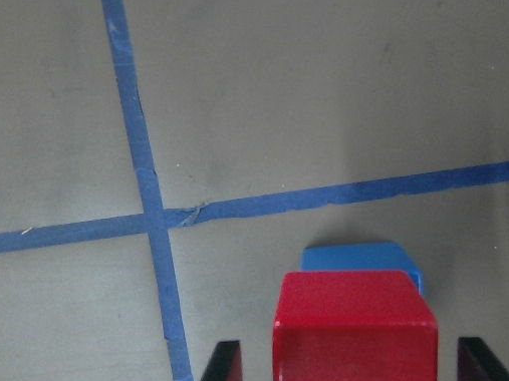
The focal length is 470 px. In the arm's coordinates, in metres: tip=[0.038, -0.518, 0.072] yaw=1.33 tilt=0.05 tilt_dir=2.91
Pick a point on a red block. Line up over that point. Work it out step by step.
Red block: pixel (354, 351)
Going straight down, the gripper lands at: (347, 358)
Offset right in the image ≈ 0.001 m
Offset up in the image ≈ 0.010 m
Image right, in the arm's axes = (cos(yaw), sin(yaw)) = (cos(1.33), sin(1.33)) = (0.238, 0.971)
Image up, in the arm's axes = (-sin(yaw), cos(yaw)) = (-0.971, 0.238)
Move = offset right × image right + offset up × image up = 0.001 × (0.238, 0.971) + 0.010 × (-0.971, 0.238) = (-0.009, 0.003) m
Target = tip + move = (0.038, -0.518) + (-0.009, 0.003) = (0.029, -0.515) m
Length of the move = √((-0.009)² + 0.003²) = 0.009 m
Lined up already (within 0.02 m)? 0.009 < 0.02, so yes
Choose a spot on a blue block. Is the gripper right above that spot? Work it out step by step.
Blue block: pixel (360, 256)
Going straight down, the gripper lands at: (347, 358)
Offset right in the image ≈ 0.011 m
Offset up in the image ≈ 0.024 m
Image right, in the arm's axes = (cos(yaw), sin(yaw)) = (cos(1.33), sin(1.33)) = (0.238, 0.971)
Image up, in the arm's axes = (-sin(yaw), cos(yaw)) = (-0.971, 0.238)
Move = offset right × image right + offset up × image up = 0.011 × (0.238, 0.971) + 0.024 × (-0.971, 0.238) = (-0.021, 0.016) m
Target = tip + move = (0.038, -0.518) + (-0.021, 0.016) = (0.017, -0.502) m
Length of the move = √((-0.021)² + 0.016²) = 0.026 m
Lined up (within 0.02 m)? 0.026 ≥ 0.02, so no
